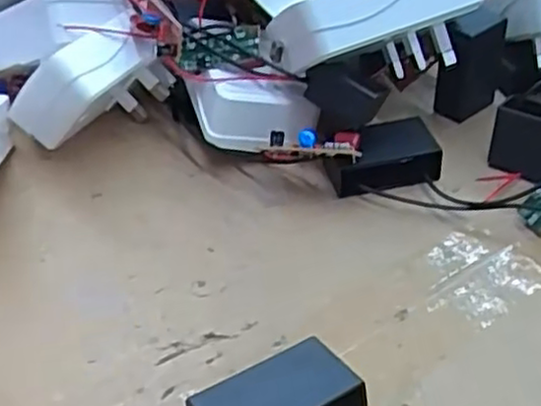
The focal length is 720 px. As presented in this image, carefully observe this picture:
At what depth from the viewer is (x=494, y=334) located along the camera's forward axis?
0.844 ft

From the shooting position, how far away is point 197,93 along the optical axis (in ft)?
1.127

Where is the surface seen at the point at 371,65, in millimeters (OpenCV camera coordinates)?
(51, -69, 364)

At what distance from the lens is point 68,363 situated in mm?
258

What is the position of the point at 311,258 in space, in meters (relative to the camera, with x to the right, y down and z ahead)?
(0.017, 0.023, 0.293)

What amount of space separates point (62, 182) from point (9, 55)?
72mm

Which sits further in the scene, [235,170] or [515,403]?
[235,170]

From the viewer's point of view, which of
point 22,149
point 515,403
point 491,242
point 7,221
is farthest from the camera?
point 22,149

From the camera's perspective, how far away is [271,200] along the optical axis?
32.4 centimetres

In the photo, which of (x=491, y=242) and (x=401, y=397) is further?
(x=491, y=242)

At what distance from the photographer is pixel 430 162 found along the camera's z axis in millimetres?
321

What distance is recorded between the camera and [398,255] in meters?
0.293

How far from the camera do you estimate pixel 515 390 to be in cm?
23.9

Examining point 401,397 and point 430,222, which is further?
point 430,222

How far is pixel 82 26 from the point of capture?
335mm

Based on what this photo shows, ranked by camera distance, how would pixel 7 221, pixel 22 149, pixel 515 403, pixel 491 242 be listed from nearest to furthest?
1. pixel 515 403
2. pixel 491 242
3. pixel 7 221
4. pixel 22 149

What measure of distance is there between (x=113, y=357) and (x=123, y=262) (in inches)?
1.97

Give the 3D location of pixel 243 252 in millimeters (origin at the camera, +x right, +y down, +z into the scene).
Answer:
(-11, 20, 298)

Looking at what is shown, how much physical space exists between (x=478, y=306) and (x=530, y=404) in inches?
1.69

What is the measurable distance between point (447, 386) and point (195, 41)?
19.7cm

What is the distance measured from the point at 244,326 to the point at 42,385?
0.238 ft

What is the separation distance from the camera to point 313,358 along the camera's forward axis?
0.235m

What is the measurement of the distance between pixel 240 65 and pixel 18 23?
0.359ft
